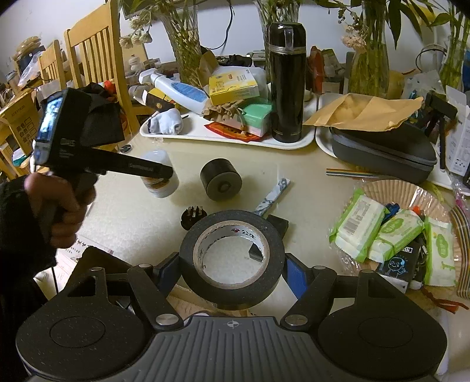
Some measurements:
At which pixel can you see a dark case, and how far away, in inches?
(382, 153), 11.1 inches

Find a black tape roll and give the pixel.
(232, 217)

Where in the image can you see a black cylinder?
(221, 179)

